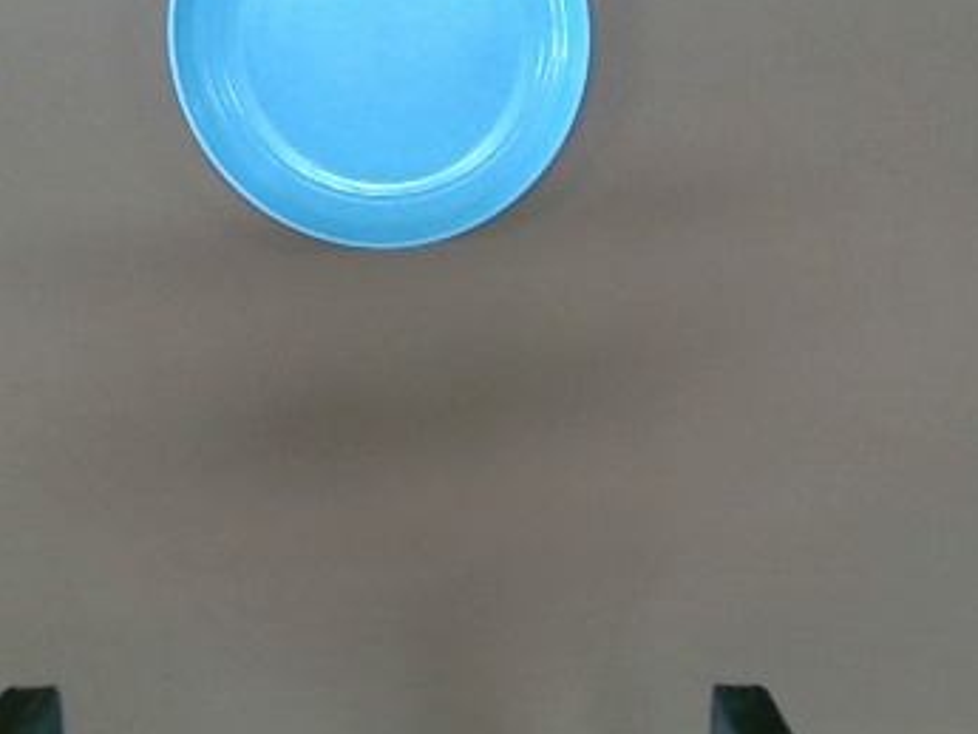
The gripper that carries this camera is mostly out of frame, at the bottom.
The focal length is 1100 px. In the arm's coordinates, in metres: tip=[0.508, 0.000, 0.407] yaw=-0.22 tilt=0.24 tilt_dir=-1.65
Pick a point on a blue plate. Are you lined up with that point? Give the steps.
Blue plate: pixel (378, 15)
Where the gripper would land: (409, 163)
Error right in the picture ~ -0.012 m
Error up in the picture ~ 0.072 m
Picture right, in the arm's axes = (cos(yaw), sin(yaw)) = (cos(-0.22), sin(-0.22)) = (0.976, -0.218)
Picture up, in the arm's axes = (-sin(yaw), cos(yaw)) = (0.218, 0.976)
Move = error right * picture right + error up * picture up = -0.012 * (0.976, -0.218) + 0.072 * (0.218, 0.976) = (0.004, 0.073) m
Goal = tip + move = (0.508, 0.000) + (0.004, 0.073) = (0.512, 0.073) m
Distance to move = sqrt(0.004**2 + 0.073**2) = 0.073 m
Lined up (within 0.02 m)? 0.073 >= 0.02, so no
